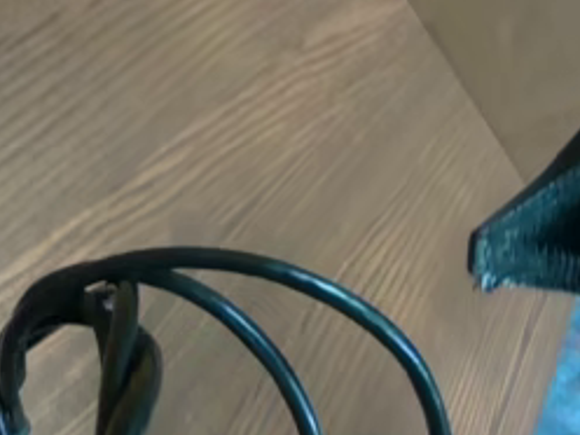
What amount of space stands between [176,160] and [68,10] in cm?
12.8

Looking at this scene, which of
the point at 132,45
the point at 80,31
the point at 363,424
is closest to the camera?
the point at 80,31

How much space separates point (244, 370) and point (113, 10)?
0.906 ft

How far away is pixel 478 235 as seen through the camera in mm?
254

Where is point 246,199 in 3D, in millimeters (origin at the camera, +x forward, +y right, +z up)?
(587, -35, 13)

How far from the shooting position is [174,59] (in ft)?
1.917

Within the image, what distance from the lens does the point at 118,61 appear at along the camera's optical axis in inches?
21.17

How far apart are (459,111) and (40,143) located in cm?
57.6

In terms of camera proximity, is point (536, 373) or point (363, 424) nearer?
point (363, 424)

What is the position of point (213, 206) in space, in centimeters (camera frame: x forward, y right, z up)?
(55.7, -5.7, 0.8)

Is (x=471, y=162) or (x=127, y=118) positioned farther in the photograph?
(x=471, y=162)

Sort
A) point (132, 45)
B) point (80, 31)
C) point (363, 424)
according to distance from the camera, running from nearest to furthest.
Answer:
point (80, 31), point (132, 45), point (363, 424)

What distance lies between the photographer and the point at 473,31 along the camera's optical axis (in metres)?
0.923

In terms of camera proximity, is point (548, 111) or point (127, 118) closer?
point (127, 118)

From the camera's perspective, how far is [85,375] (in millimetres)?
420

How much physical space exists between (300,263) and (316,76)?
20.4 cm

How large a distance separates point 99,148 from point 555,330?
1.938ft

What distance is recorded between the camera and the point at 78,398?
41.0 cm

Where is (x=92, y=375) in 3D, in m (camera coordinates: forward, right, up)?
(0.424, -0.113, -0.091)

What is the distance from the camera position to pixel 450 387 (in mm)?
697

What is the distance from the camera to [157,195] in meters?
0.517

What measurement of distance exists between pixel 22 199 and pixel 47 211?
1.8cm

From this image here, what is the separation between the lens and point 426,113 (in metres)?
0.861
